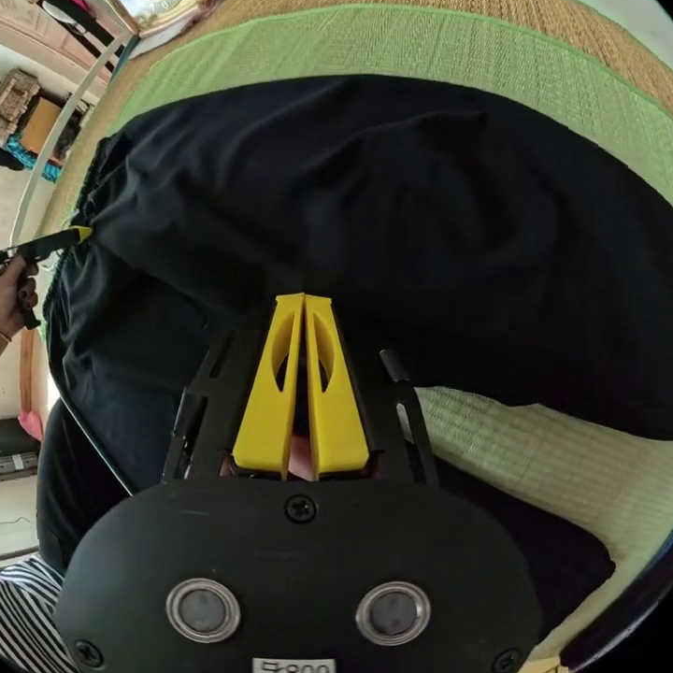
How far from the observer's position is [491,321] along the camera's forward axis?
0.155 meters

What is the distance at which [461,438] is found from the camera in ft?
0.547

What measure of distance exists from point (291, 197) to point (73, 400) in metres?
0.452

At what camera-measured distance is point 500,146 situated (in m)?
0.148

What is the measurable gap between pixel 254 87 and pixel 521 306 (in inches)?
12.99

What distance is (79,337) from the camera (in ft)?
0.822

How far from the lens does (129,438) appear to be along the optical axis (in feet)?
0.786

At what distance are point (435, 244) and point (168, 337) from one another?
0.238 metres

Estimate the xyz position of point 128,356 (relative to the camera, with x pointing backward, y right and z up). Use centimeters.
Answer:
(-23.0, -22.6, -2.8)

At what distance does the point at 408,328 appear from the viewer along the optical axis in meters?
0.169

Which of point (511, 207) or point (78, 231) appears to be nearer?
point (511, 207)

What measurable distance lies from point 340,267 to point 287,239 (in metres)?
0.048

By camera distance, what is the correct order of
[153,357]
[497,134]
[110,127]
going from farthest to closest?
[110,127] → [153,357] → [497,134]

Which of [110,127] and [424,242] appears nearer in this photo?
[424,242]

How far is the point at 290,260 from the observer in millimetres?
186

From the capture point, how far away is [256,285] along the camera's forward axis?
19.0 centimetres

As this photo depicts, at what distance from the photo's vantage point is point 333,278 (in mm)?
179

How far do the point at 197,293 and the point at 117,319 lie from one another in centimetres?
14.2

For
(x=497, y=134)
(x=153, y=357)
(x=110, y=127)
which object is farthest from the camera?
(x=110, y=127)

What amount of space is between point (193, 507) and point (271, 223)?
19.4cm

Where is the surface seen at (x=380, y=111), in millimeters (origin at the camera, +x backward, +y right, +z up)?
(-165, 44, 181)

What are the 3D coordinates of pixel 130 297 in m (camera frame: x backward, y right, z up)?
(-0.229, -0.226, 0.039)

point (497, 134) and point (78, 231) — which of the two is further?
point (78, 231)
